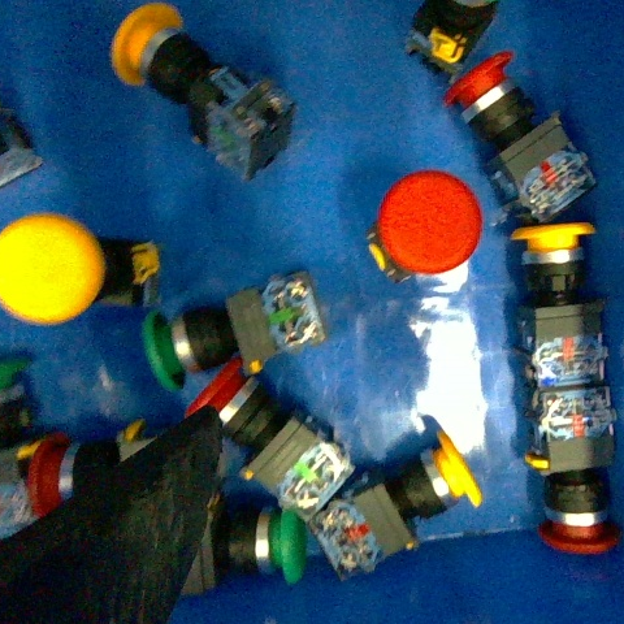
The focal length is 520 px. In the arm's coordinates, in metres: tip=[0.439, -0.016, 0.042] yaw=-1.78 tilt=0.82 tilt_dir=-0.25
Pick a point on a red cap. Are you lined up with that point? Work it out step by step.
Red cap: at (429, 224)
Where the gripper would land if lowered vertically: (382, 459)
Gap right in the picture ≈ 0.010 m
Gap up in the picture ≈ 0.079 m
Picture right, in the arm's axes = (cos(yaw), sin(yaw)) = (cos(-1.78), sin(-1.78)) = (-0.208, -0.978)
Picture up, in the arm's axes = (-sin(yaw), cos(yaw)) = (0.978, -0.208)
Move = gap right × picture right + gap up × picture up = 0.010 × (-0.208, -0.978) + 0.079 × (0.978, -0.208) = (0.075, -0.026) m
New position = tip + move = (0.439, -0.016) + (0.075, -0.026) = (0.514, -0.042) m
Length of the move = √(0.075² + (-0.026)²) = 0.079 m
Lined up (within 0.02 m)? 0.079 ≥ 0.02, so no
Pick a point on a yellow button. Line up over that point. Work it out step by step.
Yellow button: at (458, 468)
Where the gripper would land if lowered vertically: (382, 459)
Gap right in the picture ≈ 0.032 m
Gap up in the picture ≈ -0.005 m
Picture right, in the arm's axes = (cos(yaw), sin(yaw)) = (cos(-1.78), sin(-1.78)) = (-0.208, -0.978)
Picture up, in the arm's axes = (-sin(yaw), cos(yaw)) = (0.978, -0.208)
Move = gap right × picture right + gap up × picture up = 0.032 × (-0.208, -0.978) + (-0.005) × (0.978, -0.208) = (-0.012, -0.030) m
New position = tip + move = (0.439, -0.016) + (-0.012, -0.030) = (0.427, -0.046) m
Length of the move = √((-0.012)² + (-0.030)²) = 0.032 m
Already lined up (within 0.02 m)? 0.032 ≥ 0.02, so no
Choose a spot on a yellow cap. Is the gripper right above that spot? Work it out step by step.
Yellow cap: at (46, 268)
Where the gripper would land if lowered vertically: (382, 459)
Gap right in the picture ≈ -0.123 m
Gap up in the picture ≈ 0.058 m
Picture right, in the arm's axes = (cos(yaw), sin(yaw)) = (cos(-1.78), sin(-1.78)) = (-0.208, -0.978)
Picture up, in the arm's axes = (-sin(yaw), cos(yaw)) = (0.978, -0.208)
Move = gap right × picture right + gap up × picture up = -0.123 × (-0.208, -0.978) + 0.058 × (0.978, -0.208) = (0.082, 0.108) m
New position = tip + move = (0.439, -0.016) + (0.082, 0.108) = (0.521, 0.092) m
Length of the move = √(0.082² + 0.108²) = 0.136 m
Lined up (within 0.02 m)? 0.136 ≥ 0.02, so no
